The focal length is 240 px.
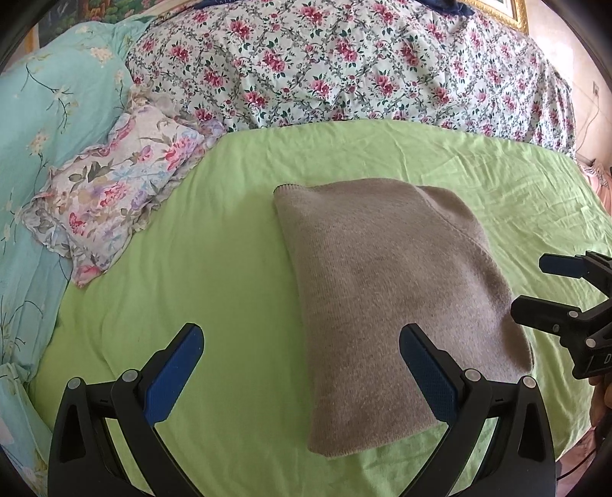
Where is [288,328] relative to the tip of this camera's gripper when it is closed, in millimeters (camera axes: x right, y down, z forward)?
(-13, 39, 106)

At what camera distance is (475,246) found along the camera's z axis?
0.202 m

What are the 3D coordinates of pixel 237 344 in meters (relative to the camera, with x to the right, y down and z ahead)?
(-0.067, 0.092, 0.231)

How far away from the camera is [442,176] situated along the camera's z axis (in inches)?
14.29

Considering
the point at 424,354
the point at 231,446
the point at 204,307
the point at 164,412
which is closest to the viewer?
the point at 164,412

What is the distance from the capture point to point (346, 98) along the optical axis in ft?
1.438

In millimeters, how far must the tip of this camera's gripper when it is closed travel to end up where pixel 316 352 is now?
57

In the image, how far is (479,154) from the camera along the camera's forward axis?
39.0 centimetres

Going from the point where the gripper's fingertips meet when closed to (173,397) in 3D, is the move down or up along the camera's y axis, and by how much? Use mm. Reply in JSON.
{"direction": "down", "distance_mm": 21}

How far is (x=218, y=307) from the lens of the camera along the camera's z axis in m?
0.260

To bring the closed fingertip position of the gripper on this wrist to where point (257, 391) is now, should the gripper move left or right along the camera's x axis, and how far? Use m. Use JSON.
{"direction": "left", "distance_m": 0.042}

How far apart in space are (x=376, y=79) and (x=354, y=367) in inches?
21.32

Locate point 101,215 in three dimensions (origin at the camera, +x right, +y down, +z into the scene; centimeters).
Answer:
(-35.2, -7.4, 30.1)

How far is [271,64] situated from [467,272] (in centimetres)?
49.8

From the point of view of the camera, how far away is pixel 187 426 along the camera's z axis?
172mm

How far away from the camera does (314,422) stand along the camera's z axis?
0.487ft

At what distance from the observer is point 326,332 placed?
0.172m

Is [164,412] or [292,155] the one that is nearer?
[164,412]

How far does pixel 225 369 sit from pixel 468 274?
26.3 cm

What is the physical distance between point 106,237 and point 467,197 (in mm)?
648

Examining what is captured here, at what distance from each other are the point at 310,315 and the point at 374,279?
0.061 meters

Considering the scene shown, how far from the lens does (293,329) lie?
235 millimetres

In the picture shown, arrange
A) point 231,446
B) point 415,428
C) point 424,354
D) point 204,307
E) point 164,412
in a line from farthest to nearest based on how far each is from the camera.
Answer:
1. point 204,307
2. point 231,446
3. point 415,428
4. point 424,354
5. point 164,412

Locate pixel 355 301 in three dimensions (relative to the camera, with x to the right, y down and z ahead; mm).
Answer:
(42, 35, 179)

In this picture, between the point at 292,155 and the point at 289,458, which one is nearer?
the point at 289,458

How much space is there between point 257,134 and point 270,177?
0.513 feet

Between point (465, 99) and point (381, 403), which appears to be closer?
point (381, 403)
